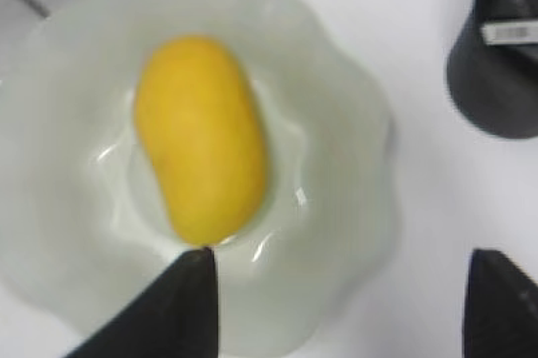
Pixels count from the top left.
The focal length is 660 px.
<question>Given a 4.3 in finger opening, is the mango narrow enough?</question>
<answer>Yes.</answer>
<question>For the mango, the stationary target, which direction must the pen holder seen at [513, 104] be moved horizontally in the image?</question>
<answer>Left.</answer>
